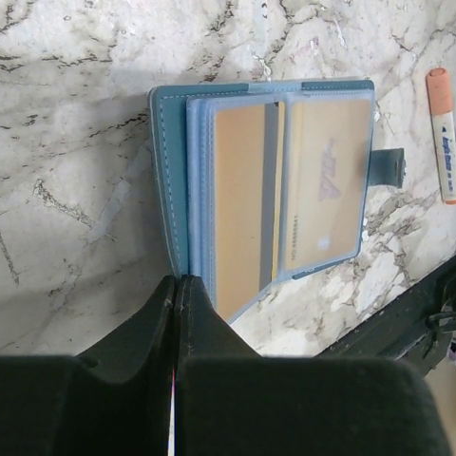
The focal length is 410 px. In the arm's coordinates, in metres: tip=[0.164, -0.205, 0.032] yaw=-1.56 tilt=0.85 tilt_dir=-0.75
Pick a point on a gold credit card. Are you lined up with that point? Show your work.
Gold credit card: pixel (328, 123)
Spot straight below the gripper: (142, 264)
Offset right in the image ≈ 0.071 m
Offset up in the image ≈ 0.055 m
Image right, in the arm's axes = (cos(yaw), sin(yaw)) = (cos(-1.56), sin(-1.56)) = (0.011, -1.000)
Image up, in the arm's axes = (-sin(yaw), cos(yaw)) = (1.000, 0.011)
Move = offset right × image right + offset up × image up = 0.071 × (0.011, -1.000) + 0.055 × (1.000, 0.011) = (0.056, -0.070) m
Target = tip + move = (0.164, -0.205) + (0.056, -0.070) = (0.220, -0.275) m
Distance to move = √(0.056² + (-0.070)²) = 0.090 m
Lined up (within 0.02 m)? 0.090 ≥ 0.02, so no
